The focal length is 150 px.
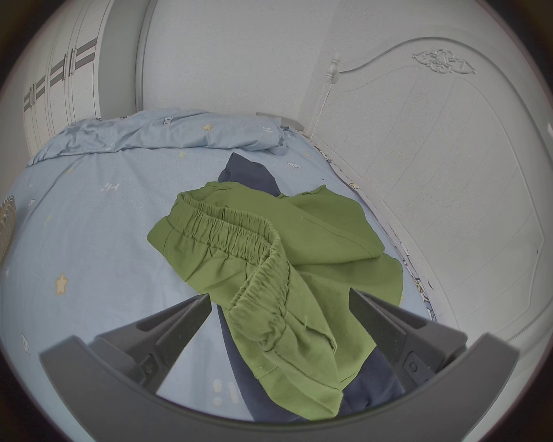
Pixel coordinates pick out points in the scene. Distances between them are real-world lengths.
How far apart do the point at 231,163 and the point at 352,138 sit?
1.744 feet

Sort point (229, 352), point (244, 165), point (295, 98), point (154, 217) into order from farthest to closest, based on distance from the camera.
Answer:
point (295, 98) → point (244, 165) → point (154, 217) → point (229, 352)

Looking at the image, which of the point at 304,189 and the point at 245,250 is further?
the point at 304,189

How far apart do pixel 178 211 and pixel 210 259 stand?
67 millimetres

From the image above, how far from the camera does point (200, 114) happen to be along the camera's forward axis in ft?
1.645

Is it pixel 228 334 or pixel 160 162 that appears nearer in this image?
pixel 228 334

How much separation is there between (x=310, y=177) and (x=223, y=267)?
42.0 centimetres

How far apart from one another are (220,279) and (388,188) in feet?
1.688

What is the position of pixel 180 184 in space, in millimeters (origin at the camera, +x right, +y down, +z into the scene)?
(-216, -84, 298)

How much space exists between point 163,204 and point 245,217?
206 millimetres

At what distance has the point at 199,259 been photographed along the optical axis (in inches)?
5.71

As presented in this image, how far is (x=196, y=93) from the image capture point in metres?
0.961

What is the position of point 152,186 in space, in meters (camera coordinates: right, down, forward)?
(-0.277, -0.079, 0.271)

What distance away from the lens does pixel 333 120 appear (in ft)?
2.160

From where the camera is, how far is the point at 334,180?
516 mm

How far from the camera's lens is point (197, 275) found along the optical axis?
14.2 cm

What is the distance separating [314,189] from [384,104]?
1.382 ft

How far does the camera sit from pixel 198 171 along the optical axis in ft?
1.134

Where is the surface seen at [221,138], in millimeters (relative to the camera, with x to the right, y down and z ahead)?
(-184, -280, 451)

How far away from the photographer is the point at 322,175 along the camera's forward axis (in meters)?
0.516

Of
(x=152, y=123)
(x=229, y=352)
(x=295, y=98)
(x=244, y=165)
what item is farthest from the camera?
(x=295, y=98)

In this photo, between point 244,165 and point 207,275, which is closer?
point 207,275

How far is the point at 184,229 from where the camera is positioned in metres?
0.147
